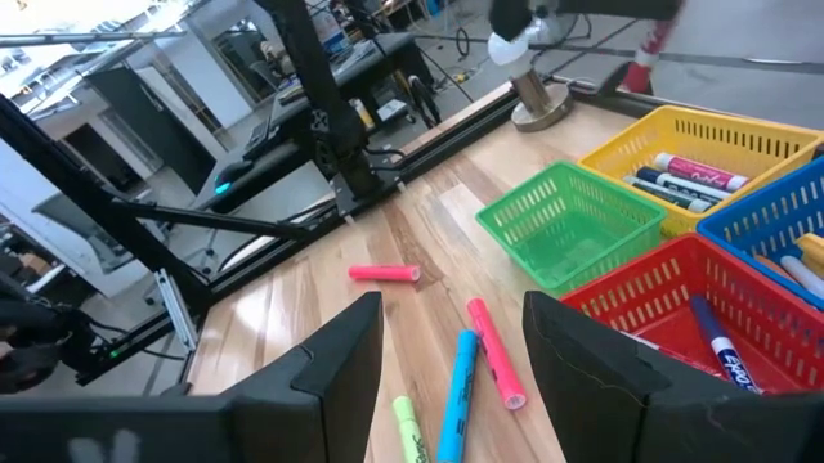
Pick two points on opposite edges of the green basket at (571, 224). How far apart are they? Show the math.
Actual span: about 13.1 cm
Edge pixels: (517, 261), (627, 190)
Span in pixels = sqrt((627 - 517)^2 + (261 - 190)^2) = 131 px
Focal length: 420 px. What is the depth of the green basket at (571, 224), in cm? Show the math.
Depth = focal length * actual span / span in pixels = 420 * 13.1 / 131 = 42.0 cm
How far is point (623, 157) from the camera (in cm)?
43.1
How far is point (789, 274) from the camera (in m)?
0.285
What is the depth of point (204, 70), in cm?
413.4
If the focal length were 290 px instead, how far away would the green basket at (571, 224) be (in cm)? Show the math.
Depth = focal length * actual span / span in pixels = 290 * 13.1 / 131 = 29.0 cm
